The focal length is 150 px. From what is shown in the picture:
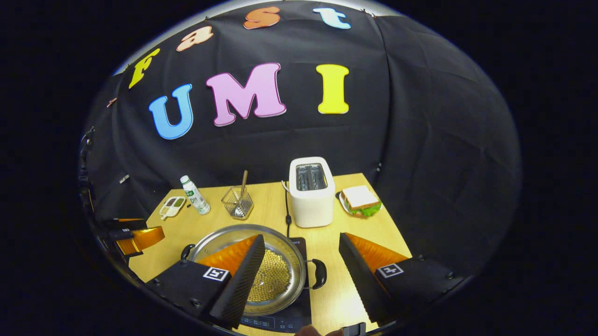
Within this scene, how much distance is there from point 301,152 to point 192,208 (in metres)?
0.667

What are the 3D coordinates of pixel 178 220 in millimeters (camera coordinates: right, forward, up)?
(-581, 512, -261)

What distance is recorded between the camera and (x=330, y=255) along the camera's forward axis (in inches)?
14.04

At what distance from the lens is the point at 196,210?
1.895ft

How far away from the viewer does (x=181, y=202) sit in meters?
0.597

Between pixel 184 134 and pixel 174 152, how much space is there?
0.155 metres

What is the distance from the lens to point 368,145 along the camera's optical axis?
0.831 meters

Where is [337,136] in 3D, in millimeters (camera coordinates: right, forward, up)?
(203, 779, 218)

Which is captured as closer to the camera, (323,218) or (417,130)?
(323,218)

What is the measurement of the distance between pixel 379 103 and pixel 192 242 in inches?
46.31

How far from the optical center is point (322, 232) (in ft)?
1.437

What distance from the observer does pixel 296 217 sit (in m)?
0.443

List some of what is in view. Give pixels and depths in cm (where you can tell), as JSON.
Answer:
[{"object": "sandwich", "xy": [359, 200], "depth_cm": 47.1}, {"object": "white toaster", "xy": [310, 192], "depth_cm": 39.0}, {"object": "drink bottle", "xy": [195, 195], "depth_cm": 50.2}, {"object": "round wooden table", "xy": [369, 223], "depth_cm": 43.2}, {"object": "wire utensil holder", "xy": [237, 203]}]

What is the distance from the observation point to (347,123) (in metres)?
0.743

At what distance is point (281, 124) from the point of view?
0.707 meters

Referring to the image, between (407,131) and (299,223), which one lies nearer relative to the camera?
(299,223)

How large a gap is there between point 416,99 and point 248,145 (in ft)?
3.115

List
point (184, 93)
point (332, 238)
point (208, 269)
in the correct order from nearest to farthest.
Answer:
1. point (208, 269)
2. point (332, 238)
3. point (184, 93)
